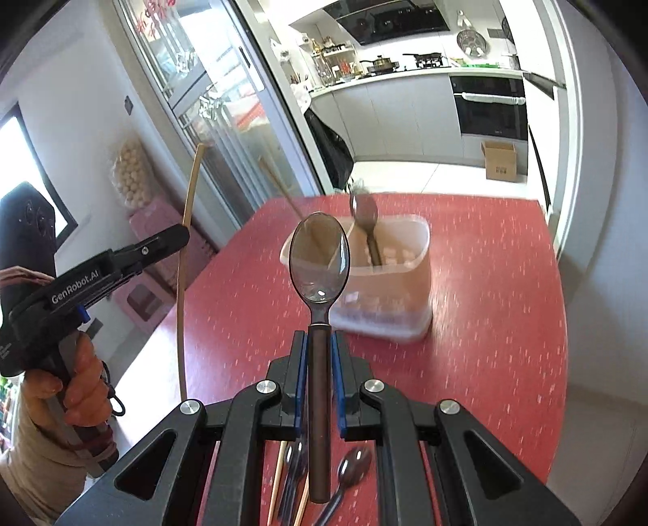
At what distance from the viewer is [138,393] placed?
15.13 inches

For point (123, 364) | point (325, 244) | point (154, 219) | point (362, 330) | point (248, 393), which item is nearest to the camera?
point (248, 393)

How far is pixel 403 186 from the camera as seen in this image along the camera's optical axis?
1630 mm

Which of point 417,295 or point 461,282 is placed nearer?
point 417,295

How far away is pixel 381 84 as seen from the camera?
1.446 m

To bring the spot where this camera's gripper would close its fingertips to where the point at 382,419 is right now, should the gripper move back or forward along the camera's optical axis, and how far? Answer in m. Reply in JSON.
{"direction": "back", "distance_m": 0.066}

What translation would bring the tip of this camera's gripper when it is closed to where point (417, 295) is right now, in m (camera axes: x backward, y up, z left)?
(-0.102, 0.018, -0.097)

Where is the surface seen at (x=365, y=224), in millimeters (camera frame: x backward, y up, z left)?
(-268, 57, -53)

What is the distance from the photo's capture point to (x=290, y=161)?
2.175 ft

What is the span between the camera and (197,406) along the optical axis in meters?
0.064

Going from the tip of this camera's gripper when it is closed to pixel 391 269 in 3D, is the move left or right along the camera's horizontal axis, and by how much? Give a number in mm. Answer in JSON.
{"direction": "right", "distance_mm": 63}

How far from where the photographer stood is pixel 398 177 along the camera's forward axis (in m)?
1.758

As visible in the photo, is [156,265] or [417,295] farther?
[156,265]

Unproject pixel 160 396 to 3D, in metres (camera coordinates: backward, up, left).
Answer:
(-0.361, -0.227, 0.296)

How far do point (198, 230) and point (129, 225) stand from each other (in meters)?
0.495

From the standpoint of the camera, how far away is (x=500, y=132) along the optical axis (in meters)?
1.147

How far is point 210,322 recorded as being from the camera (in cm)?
45.7

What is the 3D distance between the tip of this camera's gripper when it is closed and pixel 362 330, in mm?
194

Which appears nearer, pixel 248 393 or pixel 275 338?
pixel 248 393

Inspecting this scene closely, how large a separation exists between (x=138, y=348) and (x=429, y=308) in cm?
195.9

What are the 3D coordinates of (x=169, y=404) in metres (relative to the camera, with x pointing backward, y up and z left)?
(-0.342, -0.228, 0.264)

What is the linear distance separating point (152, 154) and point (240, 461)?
163.7 centimetres

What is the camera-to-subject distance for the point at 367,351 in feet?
0.992

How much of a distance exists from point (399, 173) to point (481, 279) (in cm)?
174.4

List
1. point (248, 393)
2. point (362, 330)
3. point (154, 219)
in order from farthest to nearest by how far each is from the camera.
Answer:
1. point (154, 219)
2. point (362, 330)
3. point (248, 393)

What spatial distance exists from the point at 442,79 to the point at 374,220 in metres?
1.742

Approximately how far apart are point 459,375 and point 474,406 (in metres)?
0.043
